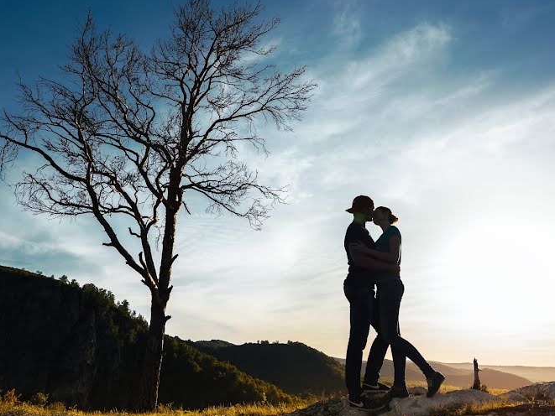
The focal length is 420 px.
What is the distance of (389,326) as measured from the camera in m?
5.73

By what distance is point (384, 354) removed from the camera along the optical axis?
6.19m

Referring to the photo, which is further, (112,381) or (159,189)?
(112,381)

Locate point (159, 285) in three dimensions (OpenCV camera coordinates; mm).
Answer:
(-2867, 1887, 10259)

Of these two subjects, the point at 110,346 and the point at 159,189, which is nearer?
the point at 159,189

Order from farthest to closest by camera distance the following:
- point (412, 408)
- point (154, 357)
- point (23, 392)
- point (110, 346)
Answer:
point (110, 346), point (23, 392), point (154, 357), point (412, 408)

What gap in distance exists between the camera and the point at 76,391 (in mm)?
54972

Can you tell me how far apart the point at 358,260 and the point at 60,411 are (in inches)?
252

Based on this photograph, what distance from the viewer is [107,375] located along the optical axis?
59137 mm

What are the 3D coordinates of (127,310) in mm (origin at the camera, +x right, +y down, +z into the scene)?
(-24568, 16766, 68769)

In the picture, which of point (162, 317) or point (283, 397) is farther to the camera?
point (283, 397)

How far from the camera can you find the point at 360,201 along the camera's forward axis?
6.03 meters

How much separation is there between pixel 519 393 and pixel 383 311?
7.15 feet

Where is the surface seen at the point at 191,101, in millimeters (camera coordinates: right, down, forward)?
(-2404, -2958, 11560)

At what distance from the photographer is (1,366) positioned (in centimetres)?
5182

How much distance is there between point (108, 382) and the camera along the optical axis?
193ft

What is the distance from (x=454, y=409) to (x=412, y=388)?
115 cm

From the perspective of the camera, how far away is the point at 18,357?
2123 inches

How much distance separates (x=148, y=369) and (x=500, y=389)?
288 inches

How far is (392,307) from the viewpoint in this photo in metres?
5.74

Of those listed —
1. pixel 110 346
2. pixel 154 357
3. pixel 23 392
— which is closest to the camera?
pixel 154 357

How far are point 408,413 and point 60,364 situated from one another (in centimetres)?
6142

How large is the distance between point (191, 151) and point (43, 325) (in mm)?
58954
